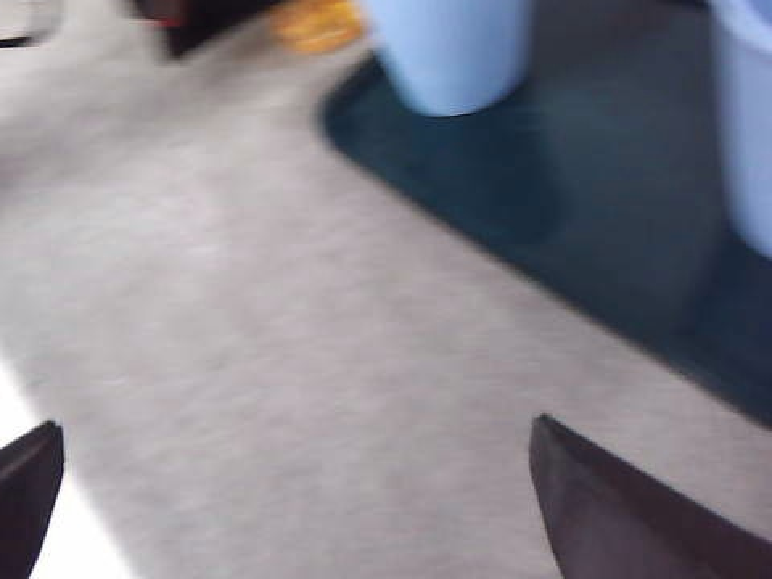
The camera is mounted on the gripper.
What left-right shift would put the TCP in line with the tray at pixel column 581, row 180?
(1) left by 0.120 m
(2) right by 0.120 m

2

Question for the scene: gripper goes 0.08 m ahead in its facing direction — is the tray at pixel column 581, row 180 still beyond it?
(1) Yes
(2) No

1

